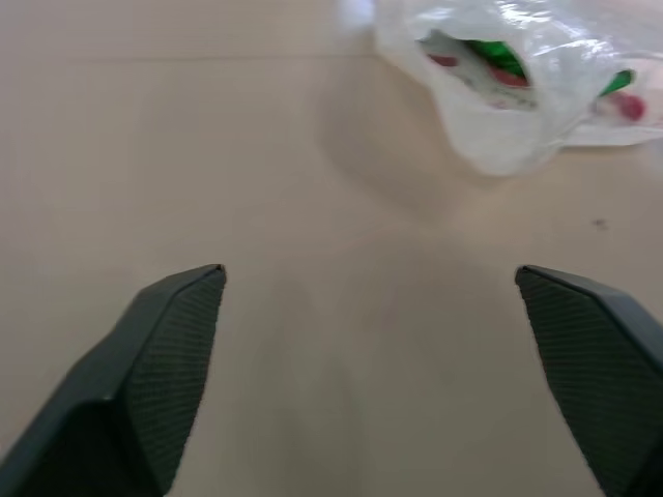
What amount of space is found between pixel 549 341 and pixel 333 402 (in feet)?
0.200

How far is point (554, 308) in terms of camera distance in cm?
8.7

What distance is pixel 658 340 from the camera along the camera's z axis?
0.203 feet

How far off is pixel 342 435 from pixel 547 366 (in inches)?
2.18

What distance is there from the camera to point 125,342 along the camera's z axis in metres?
0.062

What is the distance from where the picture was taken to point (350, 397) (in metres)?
0.122

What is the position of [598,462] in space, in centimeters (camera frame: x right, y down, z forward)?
(4.7, 3.7, 7.1)

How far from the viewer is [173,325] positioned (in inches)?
2.78

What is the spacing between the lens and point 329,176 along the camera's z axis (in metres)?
0.201

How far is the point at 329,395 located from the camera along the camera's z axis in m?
0.120

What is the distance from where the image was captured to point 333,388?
0.400 feet

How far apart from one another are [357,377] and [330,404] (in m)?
0.014

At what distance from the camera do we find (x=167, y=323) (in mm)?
68

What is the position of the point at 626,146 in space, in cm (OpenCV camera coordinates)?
(21.4, -7.5, 29.1)

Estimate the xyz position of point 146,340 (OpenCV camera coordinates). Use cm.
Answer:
(-2.8, 1.4, 6.2)
